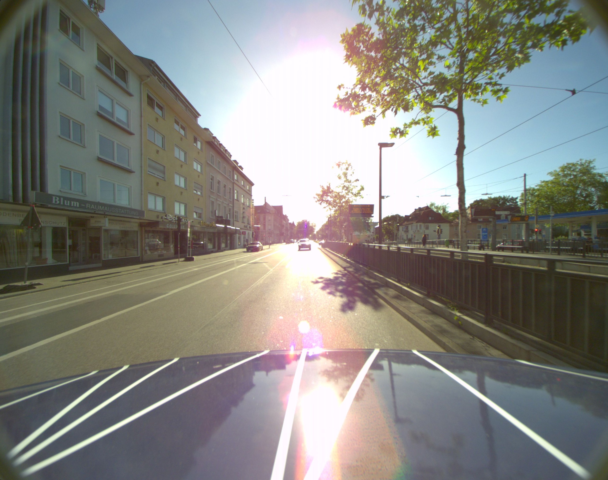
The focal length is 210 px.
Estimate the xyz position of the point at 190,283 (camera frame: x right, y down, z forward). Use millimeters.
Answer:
(-4792, 1716, 8937)

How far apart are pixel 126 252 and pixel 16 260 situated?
591 cm

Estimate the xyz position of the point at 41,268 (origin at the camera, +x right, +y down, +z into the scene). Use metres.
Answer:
(-12.63, 1.25, 10.22)

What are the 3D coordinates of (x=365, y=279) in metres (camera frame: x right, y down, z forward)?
(2.27, 1.40, 8.04)

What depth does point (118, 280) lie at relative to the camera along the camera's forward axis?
1019 cm

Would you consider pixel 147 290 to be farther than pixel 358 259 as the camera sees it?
No

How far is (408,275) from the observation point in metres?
5.08

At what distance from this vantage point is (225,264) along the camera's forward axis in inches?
617

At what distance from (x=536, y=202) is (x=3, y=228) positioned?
237 feet

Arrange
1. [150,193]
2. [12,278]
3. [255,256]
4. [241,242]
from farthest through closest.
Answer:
[241,242] → [255,256] → [150,193] → [12,278]

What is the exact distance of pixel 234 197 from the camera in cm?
3694

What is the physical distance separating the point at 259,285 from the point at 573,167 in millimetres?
72177

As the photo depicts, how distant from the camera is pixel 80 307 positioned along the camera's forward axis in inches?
231

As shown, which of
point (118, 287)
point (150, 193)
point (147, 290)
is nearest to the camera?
point (147, 290)

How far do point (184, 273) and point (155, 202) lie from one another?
10137mm

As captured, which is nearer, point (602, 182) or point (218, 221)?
point (218, 221)

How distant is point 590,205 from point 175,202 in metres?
72.6

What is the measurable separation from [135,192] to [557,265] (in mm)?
25725

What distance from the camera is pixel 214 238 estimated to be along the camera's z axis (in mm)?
29926

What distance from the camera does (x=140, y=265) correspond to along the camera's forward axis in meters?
14.7

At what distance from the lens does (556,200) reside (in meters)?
44.3

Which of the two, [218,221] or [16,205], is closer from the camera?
[16,205]

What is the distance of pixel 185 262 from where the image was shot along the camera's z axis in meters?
17.0
